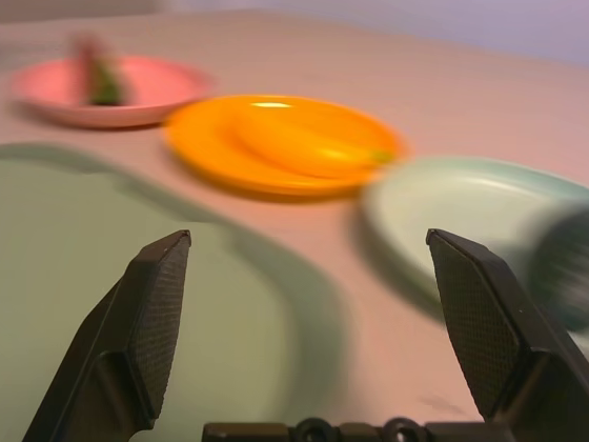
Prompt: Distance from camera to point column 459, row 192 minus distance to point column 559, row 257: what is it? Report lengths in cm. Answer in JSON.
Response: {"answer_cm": 10.7}

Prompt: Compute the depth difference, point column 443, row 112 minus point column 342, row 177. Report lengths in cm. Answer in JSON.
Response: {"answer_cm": 17.5}

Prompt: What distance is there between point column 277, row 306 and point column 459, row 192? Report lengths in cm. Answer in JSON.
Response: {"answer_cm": 18.1}

